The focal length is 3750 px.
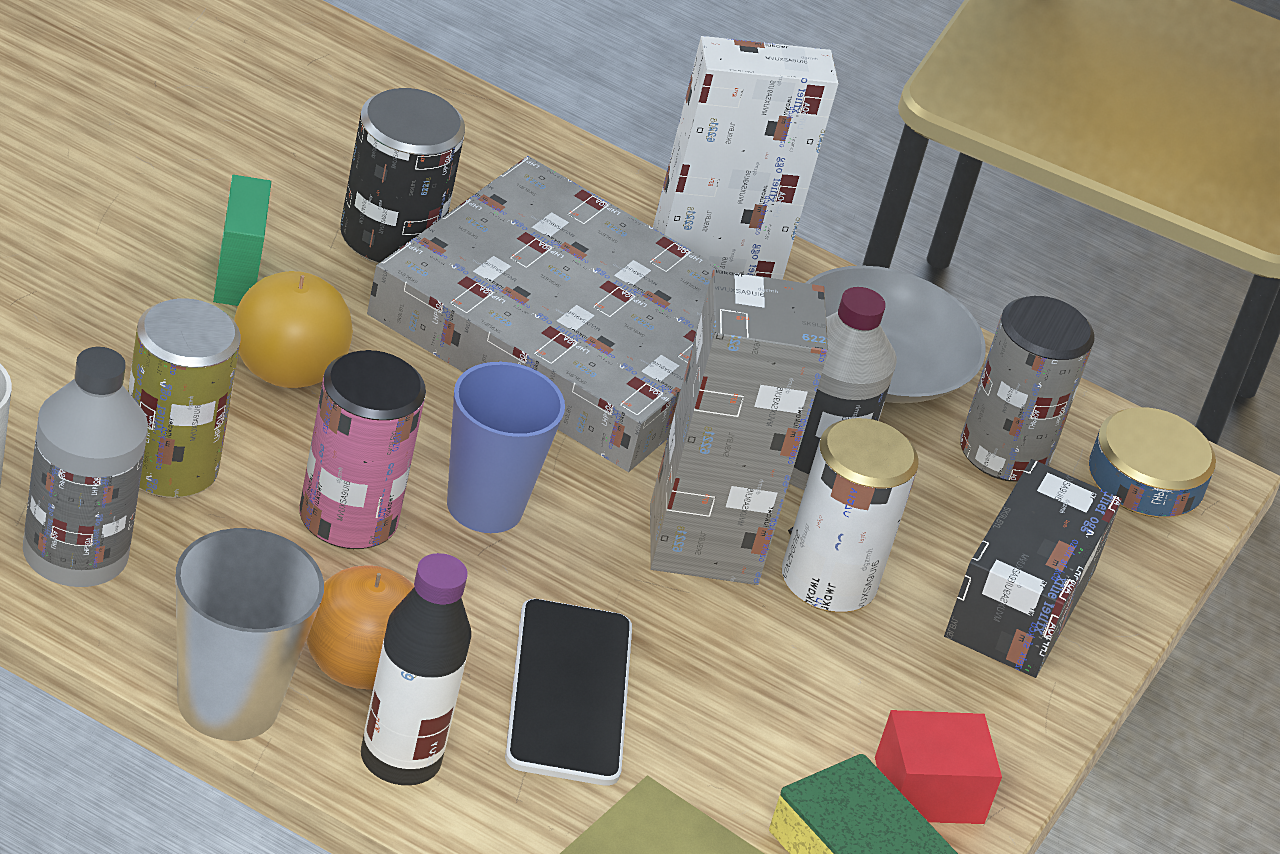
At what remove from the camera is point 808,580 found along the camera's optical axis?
247.4cm

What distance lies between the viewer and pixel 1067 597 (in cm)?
244.2

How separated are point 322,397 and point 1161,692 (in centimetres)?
166.9

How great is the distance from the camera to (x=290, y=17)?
9.426 ft

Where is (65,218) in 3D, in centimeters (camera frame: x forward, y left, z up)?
(264.0, 40.5, 14.7)

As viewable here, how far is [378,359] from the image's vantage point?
7.883 feet

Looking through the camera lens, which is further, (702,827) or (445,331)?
(445,331)

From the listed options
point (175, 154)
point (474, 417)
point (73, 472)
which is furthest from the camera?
point (175, 154)

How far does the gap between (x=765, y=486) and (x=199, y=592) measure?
38.5 centimetres

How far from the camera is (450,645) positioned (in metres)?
2.23

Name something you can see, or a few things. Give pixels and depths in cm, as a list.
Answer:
- cup (499, 442): 241.6 cm
- phone (569, 692): 237.4 cm

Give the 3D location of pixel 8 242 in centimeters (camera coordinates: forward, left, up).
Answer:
(260.8, 44.0, 12.8)

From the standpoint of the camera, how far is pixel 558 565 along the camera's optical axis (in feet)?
8.11

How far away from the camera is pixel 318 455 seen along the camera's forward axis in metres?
2.41

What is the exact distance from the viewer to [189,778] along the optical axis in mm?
3502

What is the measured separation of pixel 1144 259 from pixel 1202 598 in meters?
1.86

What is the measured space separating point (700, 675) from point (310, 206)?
509 mm

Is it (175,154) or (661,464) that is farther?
(175,154)
